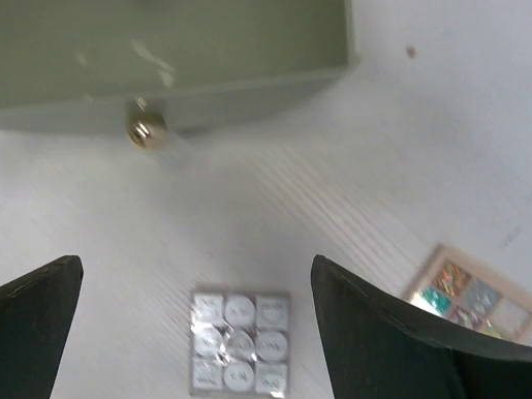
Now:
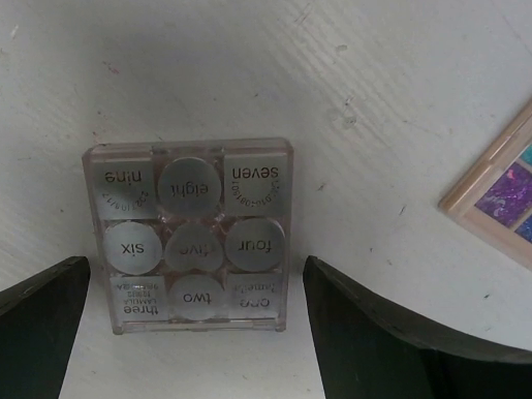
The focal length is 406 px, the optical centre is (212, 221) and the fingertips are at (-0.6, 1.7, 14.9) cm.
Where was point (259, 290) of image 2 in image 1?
[273, 375]
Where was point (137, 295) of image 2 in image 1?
[206, 371]
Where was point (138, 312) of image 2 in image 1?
[205, 383]
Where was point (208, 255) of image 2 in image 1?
[246, 349]
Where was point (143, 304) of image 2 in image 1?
[208, 377]
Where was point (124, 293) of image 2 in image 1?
[199, 369]
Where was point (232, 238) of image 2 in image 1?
[260, 341]
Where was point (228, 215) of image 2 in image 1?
[258, 327]
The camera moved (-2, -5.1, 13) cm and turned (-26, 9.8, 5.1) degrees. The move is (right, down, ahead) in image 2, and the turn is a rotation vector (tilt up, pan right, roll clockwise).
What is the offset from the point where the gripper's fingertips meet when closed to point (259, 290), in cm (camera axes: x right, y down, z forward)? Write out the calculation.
Match in image 1: (273, 375)
Lens distortion: small
With the camera's turn undone = (273, 375) rotated by (26, -9.8, -5.1) degrees = (205, 181)
Shift in y = 181 - 290 = -109 px
Pixels from centre = 181 - 221 = -40 px
Depth = (focal length * move down - pixels from centre * move ahead) / shift = (406 * (-5.1) - (-40) * 13) / (-109) = (-2070.6 - (-520)) / (-109) = -1550.6 / (-109) = 14.2 cm
Right of the camera = (x - centre x) * depth / focal length = (259 - 212) * 14.2 / 406 = 1.6 cm
Down from the camera = (y - centre y) * depth / focal length = (290 - 221) * 14.2 / 406 = 2.4 cm
Offset = (right, down, depth) - fingertips = (1.6, 2.4, 14.2) - (-0.6, 1.7, 14.9) = (2.2, 0.7, -0.7) cm
Would the fingertips close on that exact spot? maybe
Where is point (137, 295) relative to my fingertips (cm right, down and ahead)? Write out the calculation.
Match in image 1: (206, 371)
Lens distortion: small
With the camera's turn undone = (206, 371) rotated by (26, -9.8, -5.1) degrees = (142, 184)
Shift in y = 184 - 295 = -111 px
Pixels from centre = 184 - 221 = -37 px
Depth = (focal length * move down - pixels from centre * move ahead) / shift = (406 * (-5.1) - (-37) * 13) / (-111) = (-2070.6 - (-481)) / (-111) = -1589.6 / (-111) = 14.3 cm
Right of the camera = (x - centre x) * depth / focal length = (137 - 212) * 14.3 / 406 = -2.6 cm
Down from the camera = (y - centre y) * depth / focal length = (295 - 221) * 14.3 / 406 = 2.6 cm
Offset = (right, down, depth) - fingertips = (-2.6, 2.6, 14.3) - (-0.6, 1.7, 14.9) = (-2.0, 0.9, -0.6) cm
Would the fingertips close on that exact spot? yes
